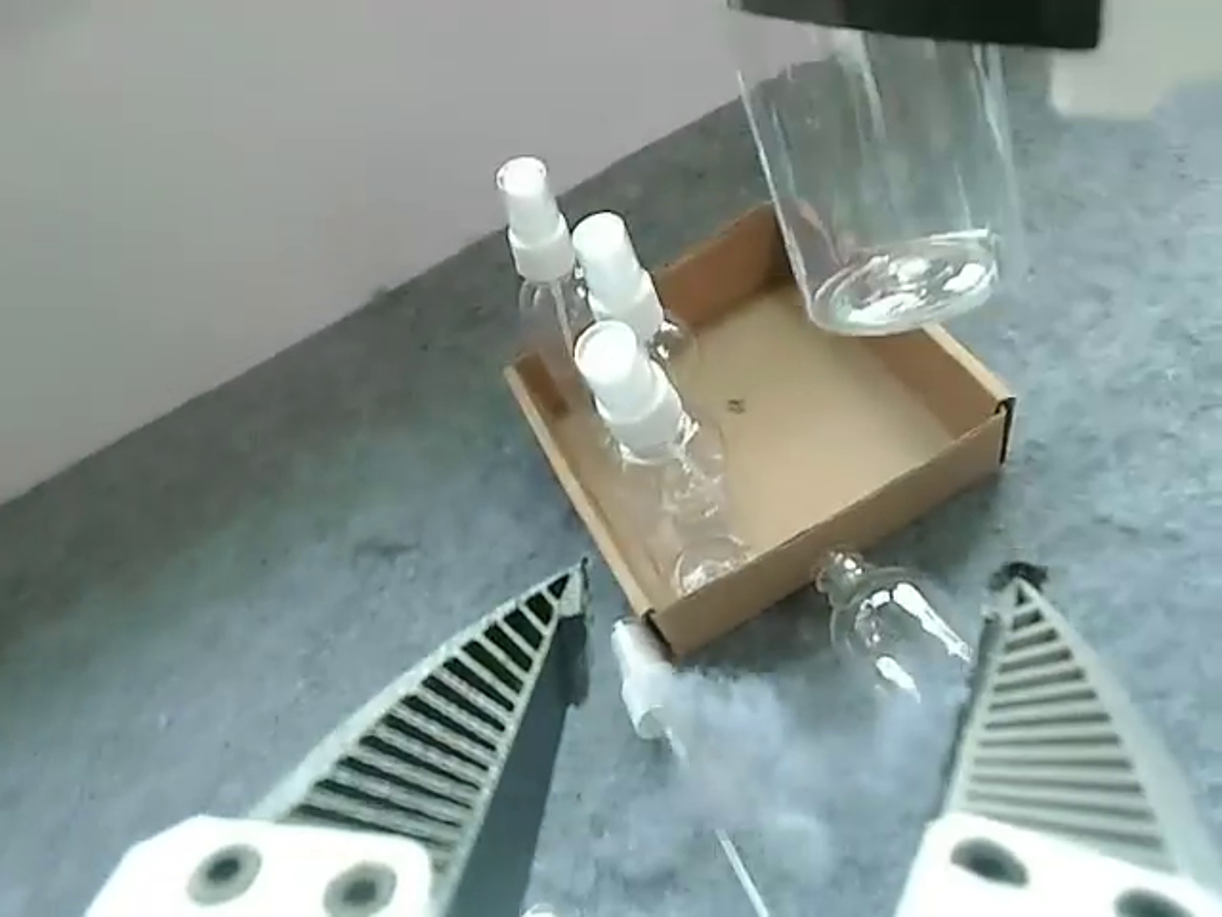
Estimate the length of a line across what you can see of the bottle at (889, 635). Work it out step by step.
True size ~ 4.4 cm
Edges: (874, 684), (909, 571)
Size in the image = sqrt((909 - 874)**2 + (684 - 571)**2) = 118 px
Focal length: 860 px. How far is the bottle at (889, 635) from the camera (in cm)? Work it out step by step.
Depth = focal length * true size / size in the image = 860 * 4.4 / 118 = 32.1 cm
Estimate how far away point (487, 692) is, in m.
0.107
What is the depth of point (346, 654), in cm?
37.7
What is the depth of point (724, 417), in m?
0.379
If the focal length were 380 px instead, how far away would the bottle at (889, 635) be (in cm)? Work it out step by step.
Depth = focal length * true size / size in the image = 380 * 4.4 / 118 = 14.2 cm
